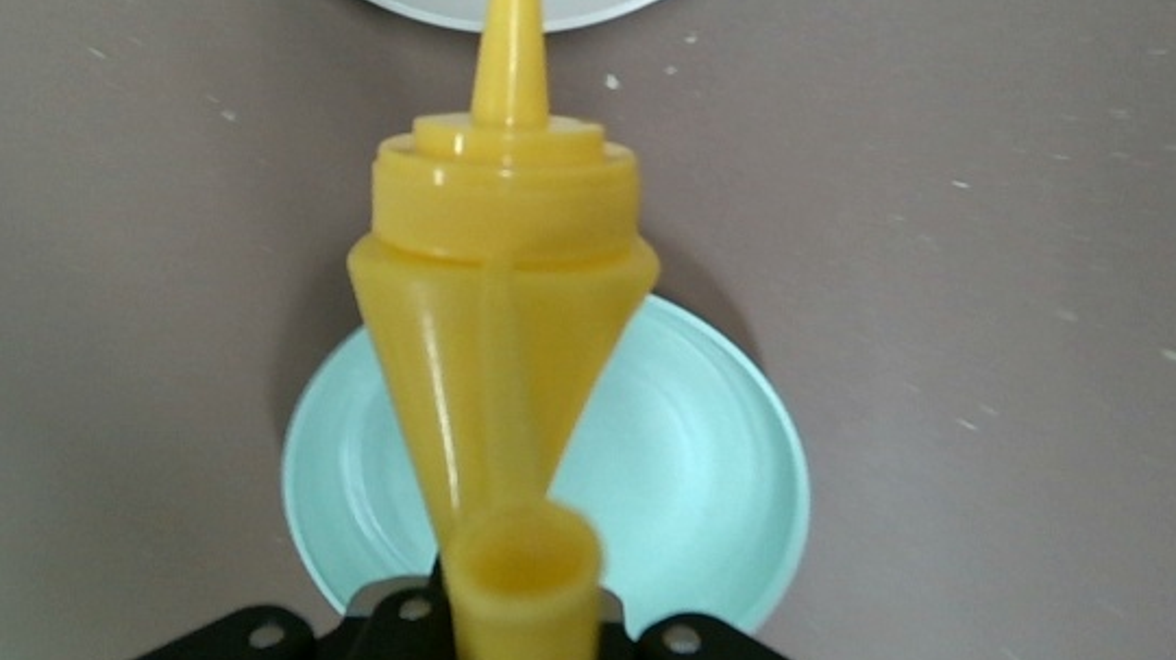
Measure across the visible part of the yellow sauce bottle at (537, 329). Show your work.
Actual span ≈ 3.9 cm
Edges: (379, 365), (636, 307)
Apparent span = √((636 - 379)² + (365 - 307)²) = 263 px
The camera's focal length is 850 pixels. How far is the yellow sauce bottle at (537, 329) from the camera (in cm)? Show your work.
Depth = focal length · actual span / apparent span = 850 · 3.9 / 263 = 12.6 cm
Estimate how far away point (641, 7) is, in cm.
25.3
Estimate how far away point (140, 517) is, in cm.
36.2
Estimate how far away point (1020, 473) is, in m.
0.34
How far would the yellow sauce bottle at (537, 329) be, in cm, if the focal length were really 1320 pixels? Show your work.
Depth = focal length · actual span / apparent span = 1320 · 3.9 / 263 = 19.6 cm
